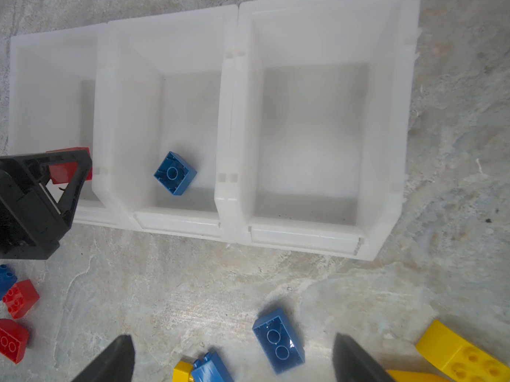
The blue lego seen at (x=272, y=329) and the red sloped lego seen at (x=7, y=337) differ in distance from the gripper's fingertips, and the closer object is the blue lego.
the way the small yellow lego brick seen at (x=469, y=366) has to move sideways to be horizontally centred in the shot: left.
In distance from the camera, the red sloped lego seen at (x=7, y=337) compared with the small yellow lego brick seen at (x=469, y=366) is farther.
